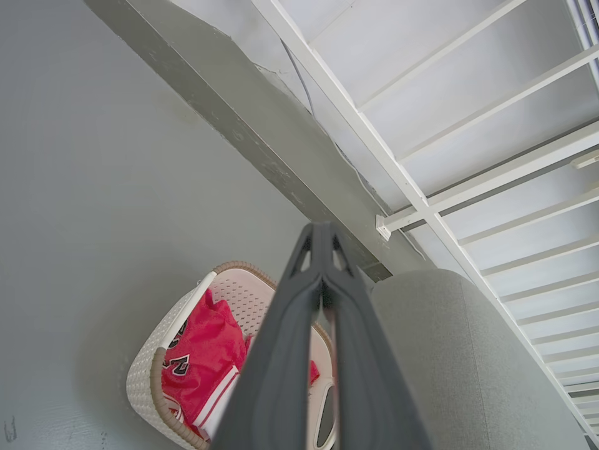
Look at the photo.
Along the camera's depth axis, how much farther is the spot at pixel column 375, row 209 than the spot at pixel column 324, row 347? [centimeters] No need to be exact. Tell me briefly.
=> Roughly 55 cm.
please estimate depth for the spot at pixel column 64, row 346
[centimeters] No need to be exact. Tell me briefly.
=> 38 cm.
The spot at pixel column 64, row 346 from the spot at pixel column 375, row 209, distance? [centimeters] No need to be exact. Tell me briefly.
=> Estimated: 93 cm.
Looking from the camera, how much further away is the spot at pixel column 202, row 188 than the spot at pixel column 75, row 310? [centimeters] No need to be exact. Tell me briefly.
=> 24 cm behind.
If you measured straight from the spot at pixel column 202, row 188 to the spot at pixel column 75, row 310 with a ruler, what would you get? [centimeters] No need to be exact. Tell me briefly.
=> About 32 cm apart.
From this vantage point, how far off is the spot at pixel column 52, row 167? [centimeters] No need to be exact. Tell me briefly.
=> It's roughly 45 cm from the lens.
Could you estimate how far the spot at pixel column 77, row 380 is from the camera? [centimeters] No need to be exact. Tell me briefly.
=> I'd say 38 cm.
